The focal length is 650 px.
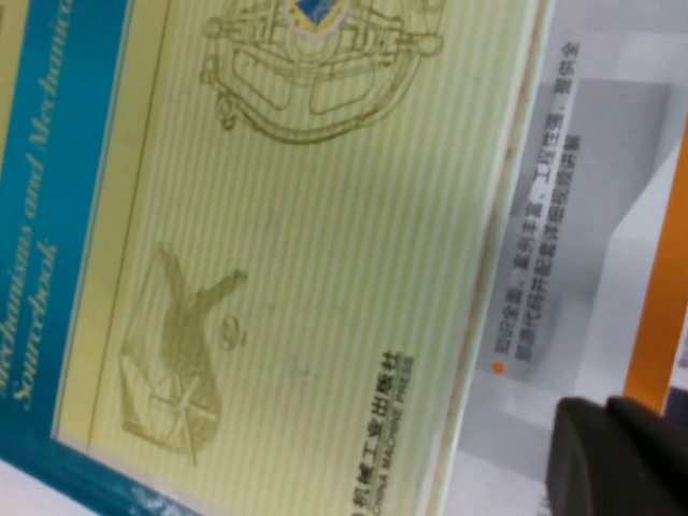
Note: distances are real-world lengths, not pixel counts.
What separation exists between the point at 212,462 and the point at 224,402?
0.02 m

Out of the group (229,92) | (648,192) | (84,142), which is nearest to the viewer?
(648,192)

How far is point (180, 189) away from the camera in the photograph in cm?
17.4

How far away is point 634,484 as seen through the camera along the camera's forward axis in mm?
86

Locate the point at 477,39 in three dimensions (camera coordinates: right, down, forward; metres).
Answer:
(0.029, -0.050, 0.142)

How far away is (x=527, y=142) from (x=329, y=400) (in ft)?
0.25

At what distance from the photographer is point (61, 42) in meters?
0.19

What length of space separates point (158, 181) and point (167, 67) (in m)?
0.03

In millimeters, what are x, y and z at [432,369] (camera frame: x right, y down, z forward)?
(20, 21, 143)

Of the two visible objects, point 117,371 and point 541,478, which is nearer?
point 541,478

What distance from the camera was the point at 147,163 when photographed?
17.9 centimetres

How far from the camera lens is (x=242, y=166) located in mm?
165

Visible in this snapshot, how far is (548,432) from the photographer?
15.1 cm

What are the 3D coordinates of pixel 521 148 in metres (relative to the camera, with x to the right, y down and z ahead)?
(0.043, -0.029, 0.156)

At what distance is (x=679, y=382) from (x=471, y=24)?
90mm

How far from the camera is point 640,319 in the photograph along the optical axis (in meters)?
0.14

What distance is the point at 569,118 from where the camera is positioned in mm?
153

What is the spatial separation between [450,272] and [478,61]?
46 mm

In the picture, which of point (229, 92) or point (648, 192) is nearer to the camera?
point (648, 192)

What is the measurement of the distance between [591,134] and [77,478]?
165 millimetres

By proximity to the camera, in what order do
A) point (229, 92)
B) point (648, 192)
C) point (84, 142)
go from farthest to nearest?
1. point (84, 142)
2. point (229, 92)
3. point (648, 192)

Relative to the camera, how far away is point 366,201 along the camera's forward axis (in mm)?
150
